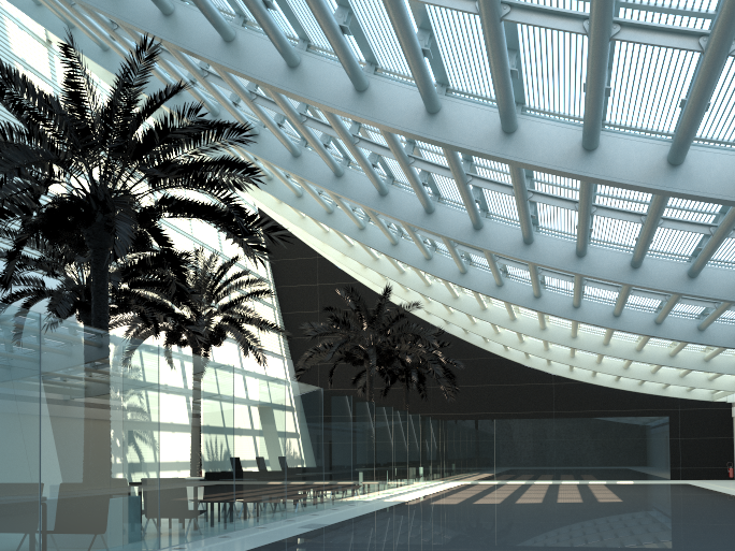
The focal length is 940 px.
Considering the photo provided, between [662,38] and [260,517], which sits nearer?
[662,38]

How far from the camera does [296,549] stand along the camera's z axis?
11.9 m

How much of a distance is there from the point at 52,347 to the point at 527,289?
51.3 ft

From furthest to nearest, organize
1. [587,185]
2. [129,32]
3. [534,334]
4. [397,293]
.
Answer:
[397,293] > [534,334] > [129,32] > [587,185]

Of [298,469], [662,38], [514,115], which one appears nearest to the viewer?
[662,38]

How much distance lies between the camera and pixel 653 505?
851 inches

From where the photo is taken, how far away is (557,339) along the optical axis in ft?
95.0

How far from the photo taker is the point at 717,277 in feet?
54.6

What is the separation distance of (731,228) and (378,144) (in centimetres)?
533

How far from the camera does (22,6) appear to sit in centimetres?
2052

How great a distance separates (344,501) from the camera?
70.9ft

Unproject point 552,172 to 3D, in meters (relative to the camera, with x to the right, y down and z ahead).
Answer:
(2.17, -1.18, 11.50)

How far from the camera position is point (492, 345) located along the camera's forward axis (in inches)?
1632

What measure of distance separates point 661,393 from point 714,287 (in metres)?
24.4

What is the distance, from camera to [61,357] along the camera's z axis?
378 inches

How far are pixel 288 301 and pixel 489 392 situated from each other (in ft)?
33.8

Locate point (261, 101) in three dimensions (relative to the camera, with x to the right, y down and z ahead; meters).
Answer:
(-1.73, -2.78, 15.77)

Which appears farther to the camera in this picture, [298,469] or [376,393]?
[376,393]

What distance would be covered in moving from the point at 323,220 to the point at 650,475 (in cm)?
2100

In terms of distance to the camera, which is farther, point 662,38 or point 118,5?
point 118,5

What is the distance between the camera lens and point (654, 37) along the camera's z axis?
27.6ft

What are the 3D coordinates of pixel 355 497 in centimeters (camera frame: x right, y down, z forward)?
(-29, 549, 2274)

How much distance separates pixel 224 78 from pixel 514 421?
2796 centimetres
